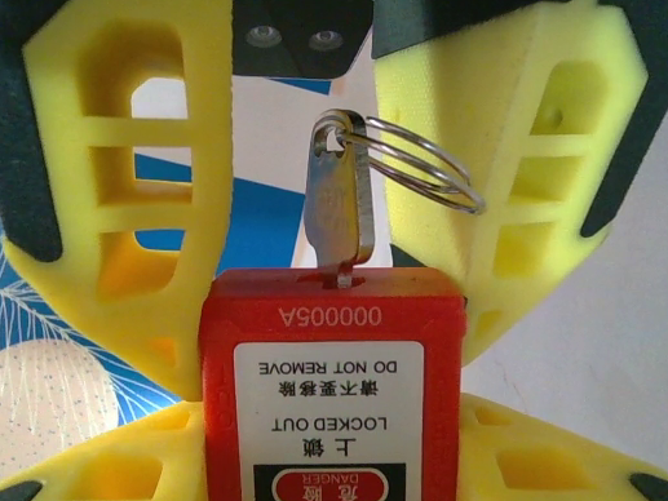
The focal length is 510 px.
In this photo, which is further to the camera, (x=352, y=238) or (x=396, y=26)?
(x=396, y=26)

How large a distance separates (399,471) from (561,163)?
0.050 metres

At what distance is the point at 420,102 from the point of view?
0.089 m

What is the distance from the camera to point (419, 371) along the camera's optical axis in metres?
0.072

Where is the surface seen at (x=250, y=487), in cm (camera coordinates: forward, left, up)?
(7.4, 1.2, -3.4)

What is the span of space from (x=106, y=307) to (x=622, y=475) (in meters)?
0.069

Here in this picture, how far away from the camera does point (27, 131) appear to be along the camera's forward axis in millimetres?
49

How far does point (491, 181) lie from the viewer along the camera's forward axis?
7.0 centimetres

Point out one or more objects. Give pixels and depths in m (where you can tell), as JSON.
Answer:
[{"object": "thin wire split ring", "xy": [429, 172]}, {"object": "red plastic safety padlock", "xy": [328, 393], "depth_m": 0.072}, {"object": "small flat silvery metal key", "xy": [343, 217], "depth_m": 0.076}]

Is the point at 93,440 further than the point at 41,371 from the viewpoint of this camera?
No

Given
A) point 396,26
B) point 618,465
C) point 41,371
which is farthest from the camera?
point 41,371

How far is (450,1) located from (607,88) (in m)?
0.028

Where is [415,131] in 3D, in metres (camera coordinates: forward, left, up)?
(0.092, -0.015, 0.022)

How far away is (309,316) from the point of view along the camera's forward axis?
71mm

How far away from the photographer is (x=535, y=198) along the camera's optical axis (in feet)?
0.250

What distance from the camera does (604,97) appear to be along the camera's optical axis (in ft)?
0.214

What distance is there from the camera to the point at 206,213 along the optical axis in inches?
2.38

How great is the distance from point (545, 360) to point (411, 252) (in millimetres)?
243
